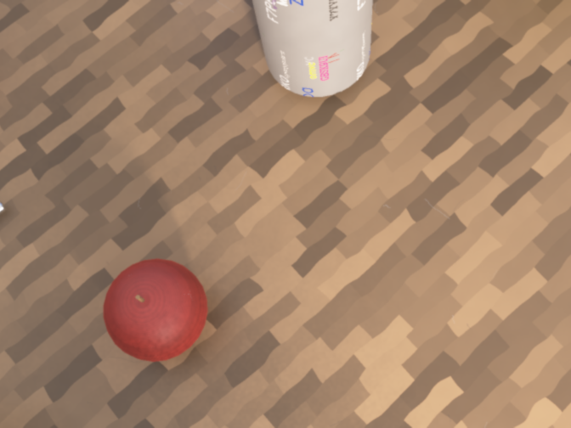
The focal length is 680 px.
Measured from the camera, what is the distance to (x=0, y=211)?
0.51 metres

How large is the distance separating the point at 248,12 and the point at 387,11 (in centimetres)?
11.1

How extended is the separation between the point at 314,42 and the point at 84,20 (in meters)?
0.22

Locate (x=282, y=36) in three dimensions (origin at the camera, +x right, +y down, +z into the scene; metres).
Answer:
(-0.002, -0.116, 0.444)

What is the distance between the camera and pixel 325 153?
50.2 cm

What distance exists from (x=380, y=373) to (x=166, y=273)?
0.506 ft

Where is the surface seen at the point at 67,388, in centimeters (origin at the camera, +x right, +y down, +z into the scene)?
(-14.7, 11.8, 46.5)

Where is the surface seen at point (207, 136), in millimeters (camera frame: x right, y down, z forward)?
(-58, -59, 515)

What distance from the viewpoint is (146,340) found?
1.367ft

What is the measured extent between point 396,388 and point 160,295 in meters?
0.17

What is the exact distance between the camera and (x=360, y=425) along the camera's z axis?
17.30 inches

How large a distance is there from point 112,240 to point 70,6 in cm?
20.8

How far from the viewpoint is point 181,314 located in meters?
0.42

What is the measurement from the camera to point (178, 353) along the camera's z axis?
1.423 ft

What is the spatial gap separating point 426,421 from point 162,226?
0.745ft

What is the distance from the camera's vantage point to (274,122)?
0.51 meters

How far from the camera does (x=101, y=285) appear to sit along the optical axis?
48.6cm

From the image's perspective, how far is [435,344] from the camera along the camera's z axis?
45.1 cm
